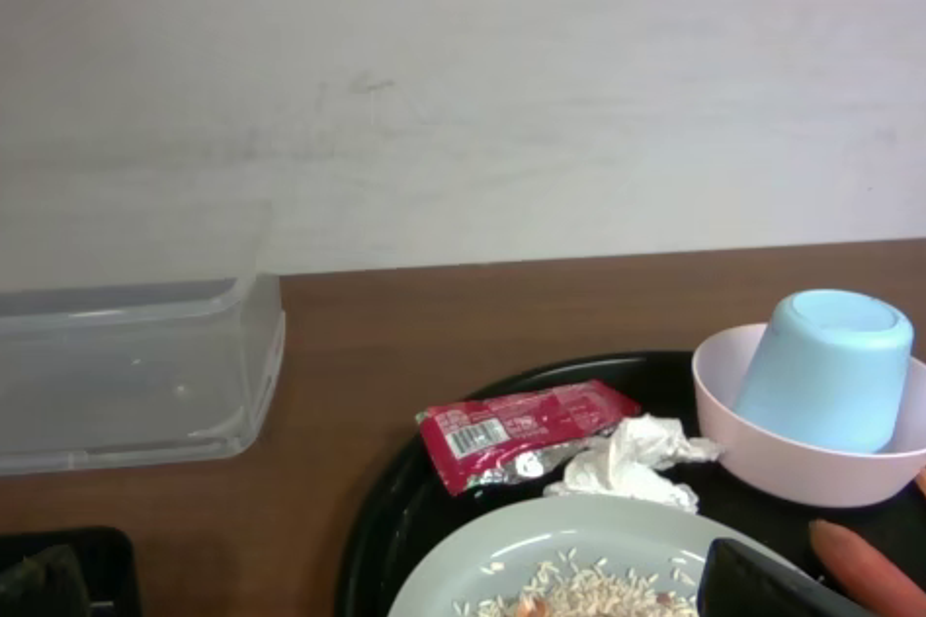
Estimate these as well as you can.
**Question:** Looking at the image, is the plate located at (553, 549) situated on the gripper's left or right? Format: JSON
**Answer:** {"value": "right"}

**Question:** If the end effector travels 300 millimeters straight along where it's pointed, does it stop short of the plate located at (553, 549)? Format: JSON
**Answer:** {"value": false}

